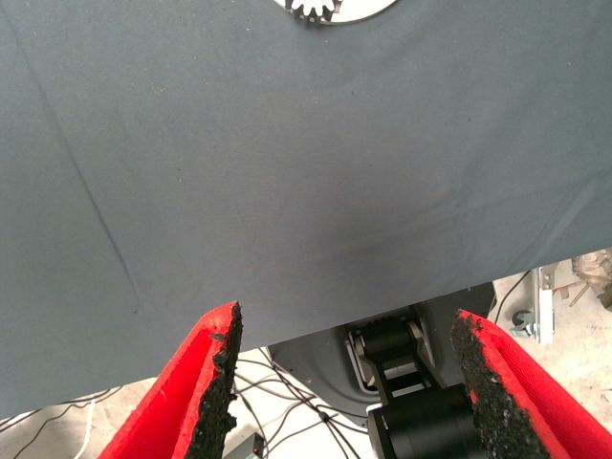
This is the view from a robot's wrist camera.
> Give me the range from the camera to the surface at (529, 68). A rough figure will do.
about 0.29 metres
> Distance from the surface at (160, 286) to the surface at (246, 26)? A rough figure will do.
about 0.22 metres
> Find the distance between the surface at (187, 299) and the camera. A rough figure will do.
about 0.32 metres
